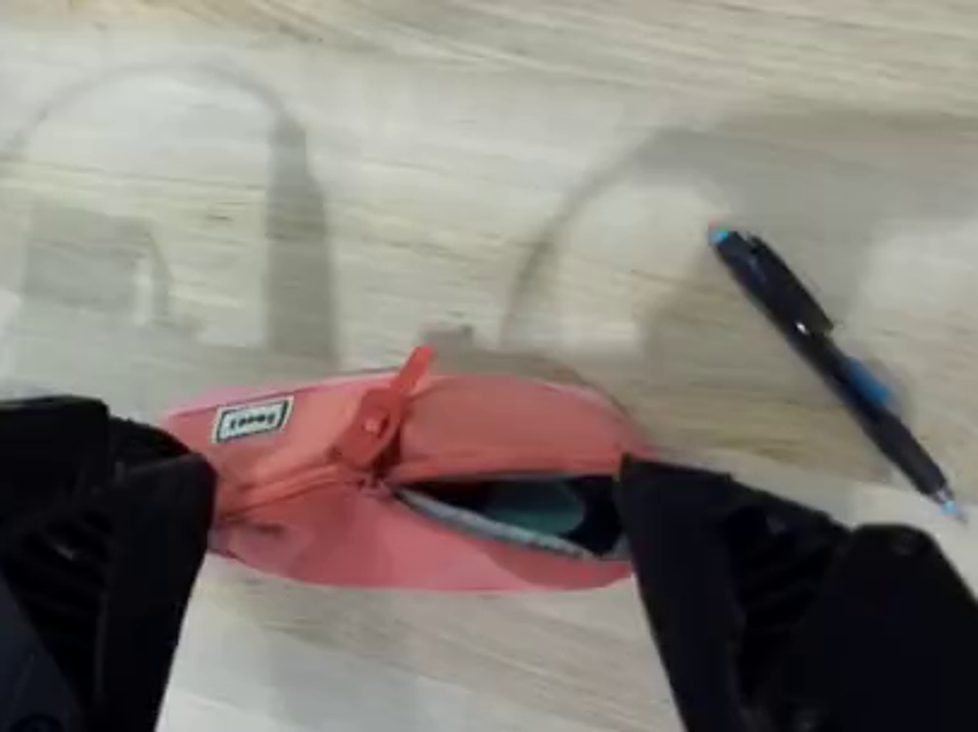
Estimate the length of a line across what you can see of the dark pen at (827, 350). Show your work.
True span: about 14.4 cm
Opposite edges: (724, 230), (962, 508)
Span in the image = sqrt((962 - 724)^2 + (508 - 230)^2) = 366 px
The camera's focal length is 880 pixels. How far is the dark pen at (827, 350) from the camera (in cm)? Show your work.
Distance = focal length * true span / span in the image = 880 * 14.4 / 366 = 34.6 cm
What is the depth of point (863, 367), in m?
0.35
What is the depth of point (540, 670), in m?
0.40
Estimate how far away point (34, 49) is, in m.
0.42
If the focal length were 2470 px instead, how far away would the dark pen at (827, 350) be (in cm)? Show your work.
Distance = focal length * true span / span in the image = 2470 * 14.4 / 366 = 97.2 cm
